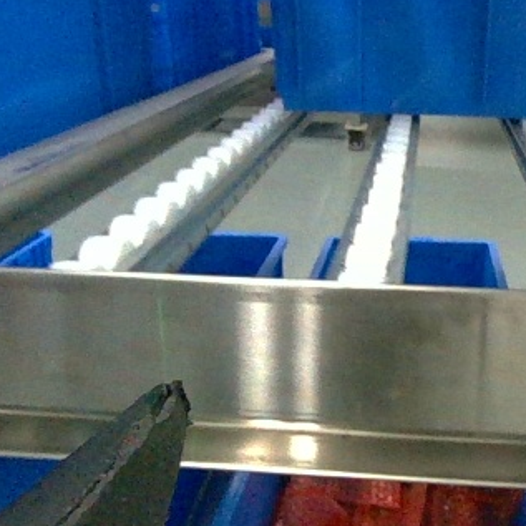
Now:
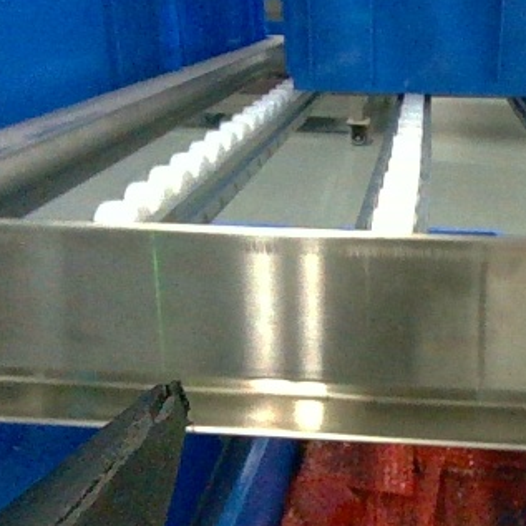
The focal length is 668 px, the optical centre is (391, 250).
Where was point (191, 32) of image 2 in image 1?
[183, 47]
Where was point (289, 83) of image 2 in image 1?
[279, 103]
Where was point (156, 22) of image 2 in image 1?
[149, 42]
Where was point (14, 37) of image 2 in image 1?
[5, 67]
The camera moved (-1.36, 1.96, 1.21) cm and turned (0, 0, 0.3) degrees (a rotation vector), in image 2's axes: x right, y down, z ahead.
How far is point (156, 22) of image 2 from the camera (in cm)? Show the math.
In image 1: (149, 42)
Lens distortion: small
With the camera's turn undone = (149, 42) rotated by (0, 0, -0.3) degrees = (148, 43)
Disparity in y = 43 - 22 = 21 px
Pixels from centre = 43 - 250 = -207 px
Depth = (focal length * move down - pixels from centre * move ahead) / disparity = (668 * 1.96 - (-207) * 1.21) / 21 = (1309.28 - (-250.47)) / 21 = 1559.75 / 21 = 74.3 cm
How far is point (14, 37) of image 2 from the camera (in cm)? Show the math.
In image 1: (5, 67)
Lens distortion: small
With the camera's turn undone = (5, 67) rotated by (0, 0, -0.3) degrees = (4, 69)
Disparity in y = 69 - 37 = 32 px
Pixels from centre = 69 - 250 = -181 px
Depth = (focal length * move down - pixels from centre * move ahead) / disparity = (668 * 1.96 - (-181) * 1.21) / 32 = (1309.28 - (-219.01)) / 32 = 1528.29 / 32 = 47.8 cm
